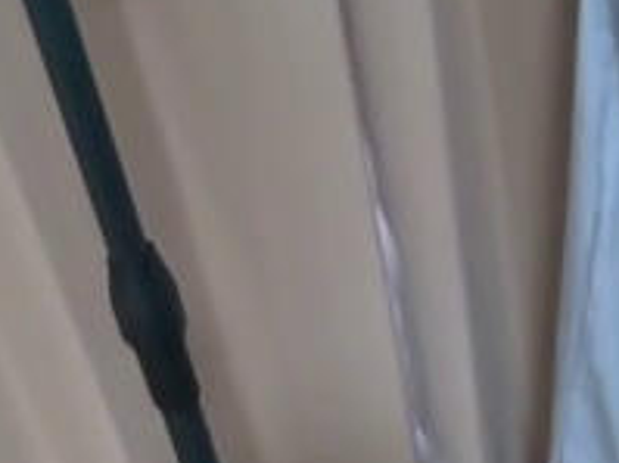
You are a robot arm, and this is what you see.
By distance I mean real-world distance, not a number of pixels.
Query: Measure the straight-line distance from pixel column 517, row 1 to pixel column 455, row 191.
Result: 13.3 cm
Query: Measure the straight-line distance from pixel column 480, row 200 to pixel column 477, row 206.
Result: 0.6 cm
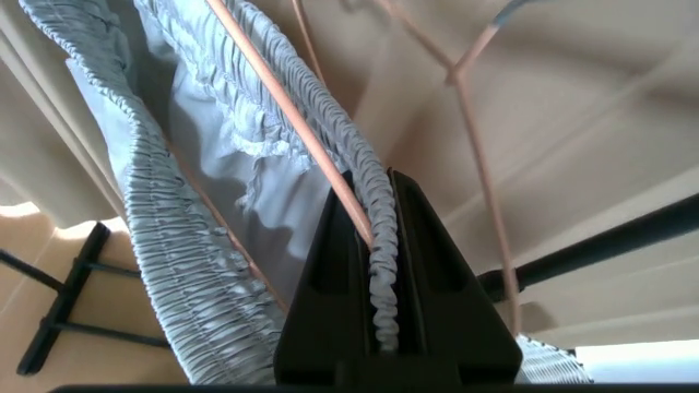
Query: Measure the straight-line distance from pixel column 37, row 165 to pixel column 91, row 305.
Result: 47.6 cm
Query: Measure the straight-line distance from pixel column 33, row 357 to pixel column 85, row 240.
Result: 30.5 cm
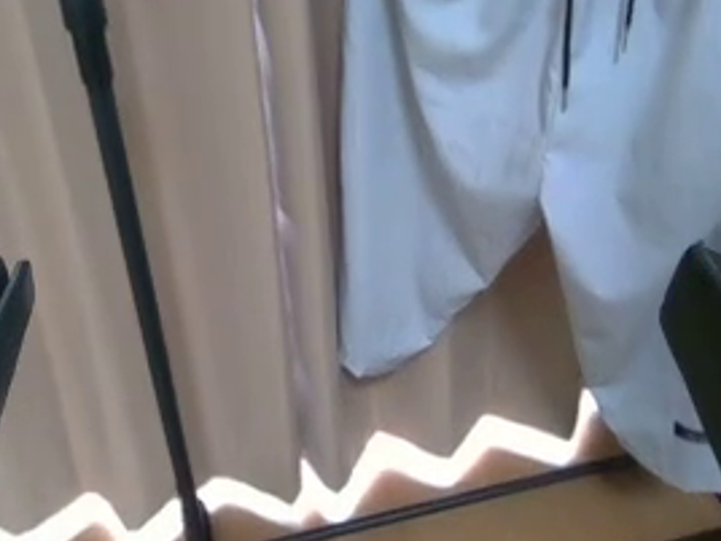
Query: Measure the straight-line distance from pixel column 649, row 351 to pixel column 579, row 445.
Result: 45.2 cm
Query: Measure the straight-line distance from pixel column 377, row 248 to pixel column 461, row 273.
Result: 10.2 cm
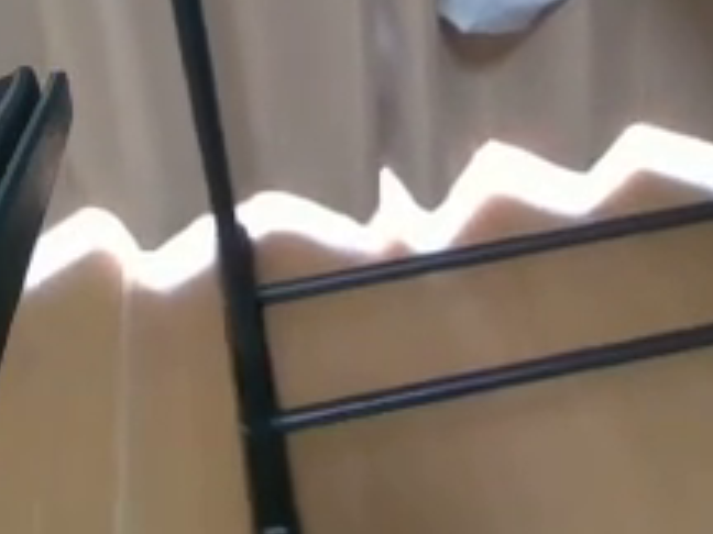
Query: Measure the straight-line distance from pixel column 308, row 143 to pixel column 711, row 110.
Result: 43.7 cm
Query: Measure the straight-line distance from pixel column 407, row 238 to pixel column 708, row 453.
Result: 38.3 cm
